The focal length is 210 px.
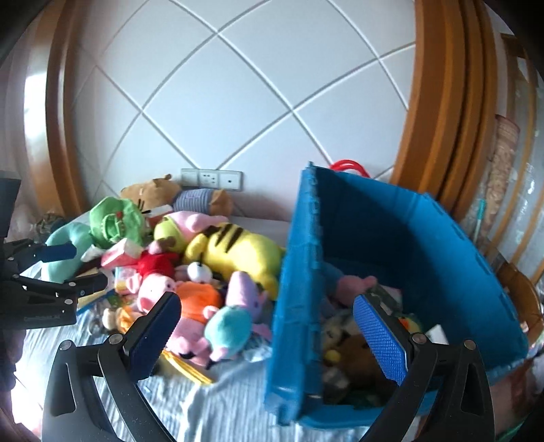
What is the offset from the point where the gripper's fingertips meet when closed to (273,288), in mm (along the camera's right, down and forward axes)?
(11, 94, 349)

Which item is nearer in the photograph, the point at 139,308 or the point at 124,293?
the point at 139,308

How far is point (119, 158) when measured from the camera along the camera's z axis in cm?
72.9

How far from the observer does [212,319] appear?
0.373 metres

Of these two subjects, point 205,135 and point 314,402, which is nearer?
point 314,402

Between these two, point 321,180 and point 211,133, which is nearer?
point 321,180

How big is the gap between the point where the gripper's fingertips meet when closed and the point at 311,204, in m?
0.226

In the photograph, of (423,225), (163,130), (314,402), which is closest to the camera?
(314,402)

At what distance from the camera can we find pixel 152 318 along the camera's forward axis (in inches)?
3.14

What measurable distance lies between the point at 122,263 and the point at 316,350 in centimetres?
53.4

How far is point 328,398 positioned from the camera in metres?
0.248

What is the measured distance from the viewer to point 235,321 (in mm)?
360

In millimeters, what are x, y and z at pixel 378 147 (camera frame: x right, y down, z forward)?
(436, -335, 699)

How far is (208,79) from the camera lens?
0.578 meters

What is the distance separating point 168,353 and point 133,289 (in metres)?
0.189

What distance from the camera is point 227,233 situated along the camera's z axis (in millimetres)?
539

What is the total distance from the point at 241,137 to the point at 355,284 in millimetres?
616

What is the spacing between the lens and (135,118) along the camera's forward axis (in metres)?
0.639

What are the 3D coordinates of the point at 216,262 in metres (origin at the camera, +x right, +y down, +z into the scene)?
(-0.133, 0.079, 0.523)

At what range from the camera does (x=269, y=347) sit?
0.367 meters

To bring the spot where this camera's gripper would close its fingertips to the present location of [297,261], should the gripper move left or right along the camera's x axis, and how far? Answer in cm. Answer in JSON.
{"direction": "right", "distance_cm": 3.3}

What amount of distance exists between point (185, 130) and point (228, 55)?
0.328m

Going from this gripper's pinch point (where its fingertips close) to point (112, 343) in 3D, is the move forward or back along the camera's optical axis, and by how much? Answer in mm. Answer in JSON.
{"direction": "back", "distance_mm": 70}

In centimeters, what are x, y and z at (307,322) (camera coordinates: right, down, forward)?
(3.3, 7.4, 15.8)

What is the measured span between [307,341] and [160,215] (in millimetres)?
605

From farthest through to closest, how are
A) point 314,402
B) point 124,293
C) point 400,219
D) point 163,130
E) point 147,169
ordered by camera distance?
point 147,169
point 163,130
point 400,219
point 124,293
point 314,402

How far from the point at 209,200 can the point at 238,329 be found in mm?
479
